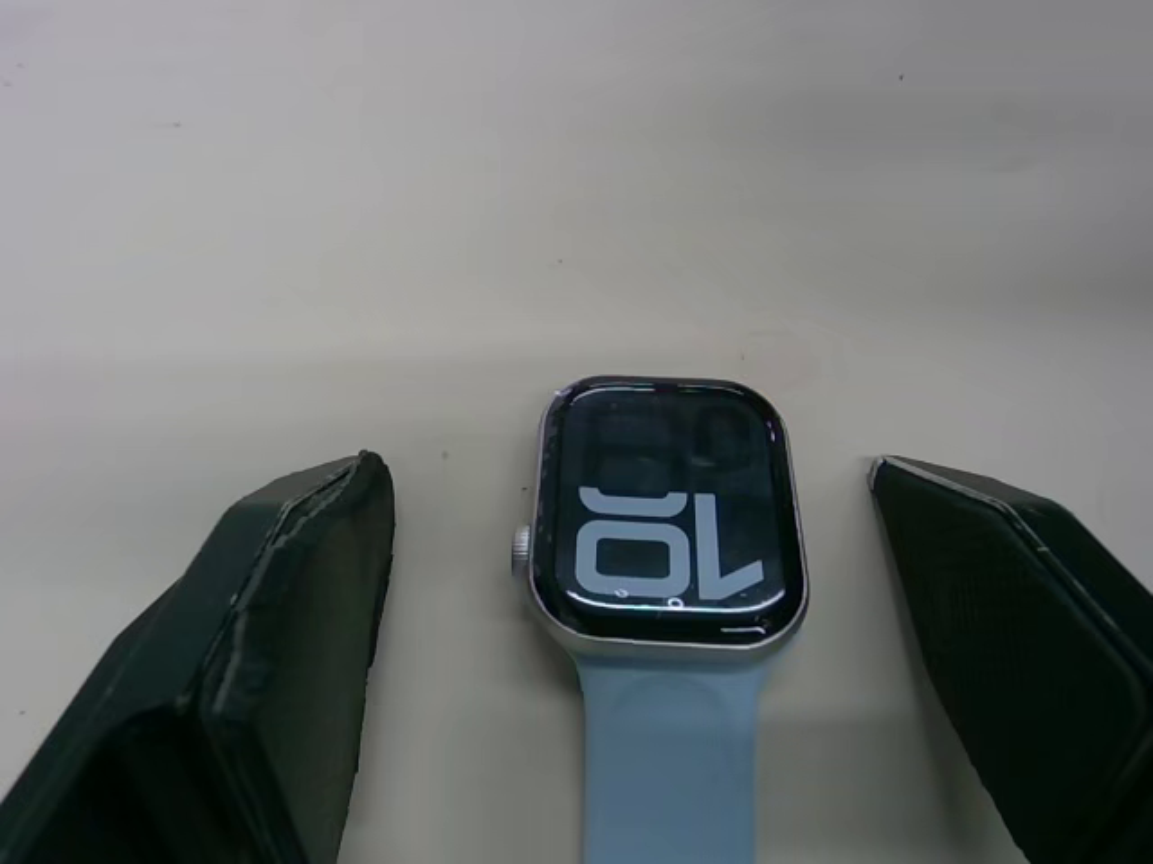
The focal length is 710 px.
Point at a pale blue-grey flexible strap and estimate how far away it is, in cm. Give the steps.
Position in the image: (671, 729)
Opposite edges: (586, 760), (753, 760)
Size in the image = 753 - 586 = 167 px
Physical size ~ 2.0 cm
Distance = focal length * physical size / size in the image = 710 * 2.0 / 167 = 8.5 cm
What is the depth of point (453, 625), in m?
0.098
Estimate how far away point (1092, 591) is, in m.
0.063
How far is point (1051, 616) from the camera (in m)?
0.065
